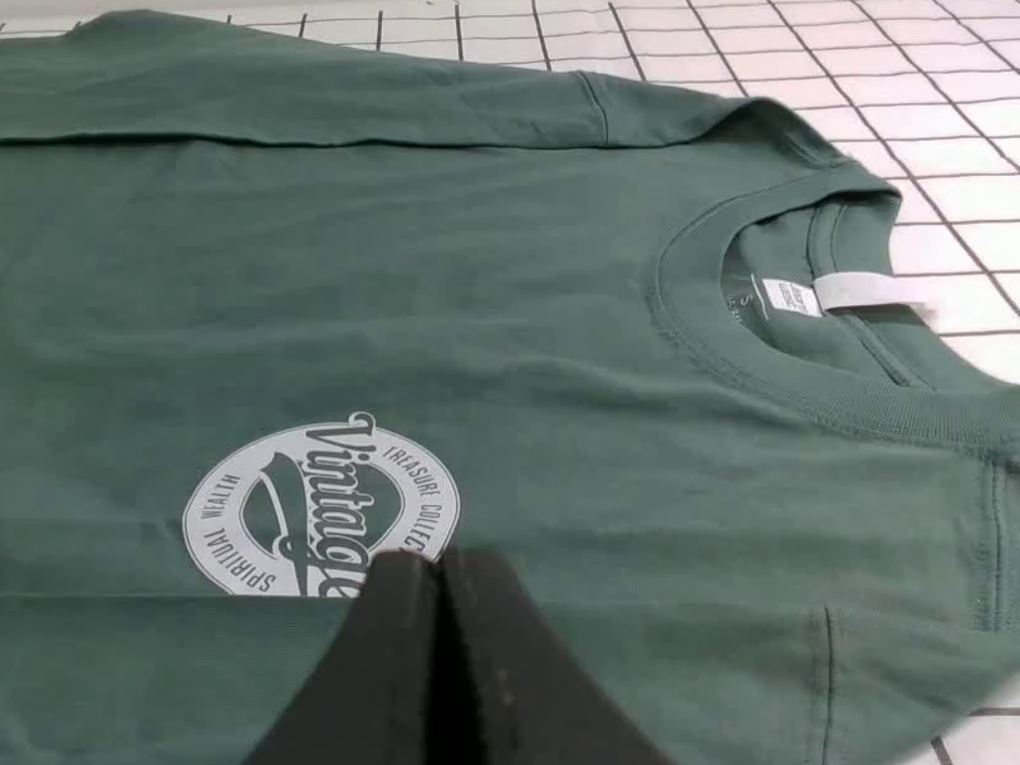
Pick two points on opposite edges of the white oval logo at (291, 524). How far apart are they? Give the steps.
True size: about 7.8 cm
Endpoints: (200, 568), (435, 456)
Size in the image = sqrt((435 - 200)^2 + (568 - 456)^2) = 260 px
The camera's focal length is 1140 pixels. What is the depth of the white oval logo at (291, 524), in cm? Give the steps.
Distance from the camera = focal length * true size / size in the image = 1140 * 7.8 / 260 = 34.2 cm
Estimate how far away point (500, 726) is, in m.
0.081
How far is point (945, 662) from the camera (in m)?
0.275
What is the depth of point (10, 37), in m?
0.696
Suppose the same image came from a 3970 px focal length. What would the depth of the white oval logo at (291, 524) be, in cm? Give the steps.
Distance from the camera = focal length * true size / size in the image = 3970 * 7.8 / 260 = 119.1 cm
